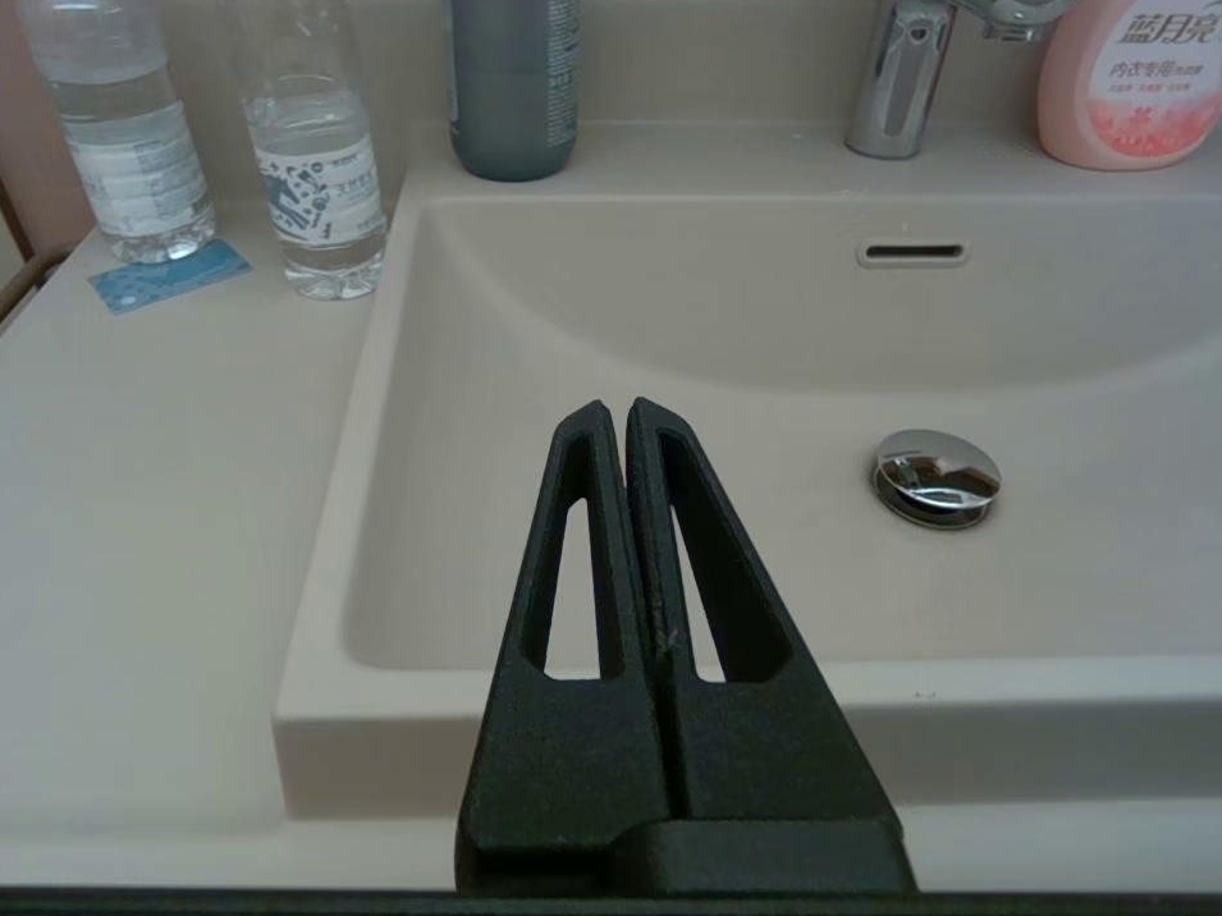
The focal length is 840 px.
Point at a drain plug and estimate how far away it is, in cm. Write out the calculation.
Location: (934, 472)
Edges: (875, 456), (993, 503)
Size in the image = sqrt((993 - 875)**2 + (503 - 456)**2) = 127 px
Physical size ~ 6.4 cm
Depth = focal length * physical size / size in the image = 840 * 6.4 / 127 = 42.3 cm
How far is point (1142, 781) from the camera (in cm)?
24.7
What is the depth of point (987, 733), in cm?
22.6
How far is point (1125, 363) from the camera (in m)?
0.509
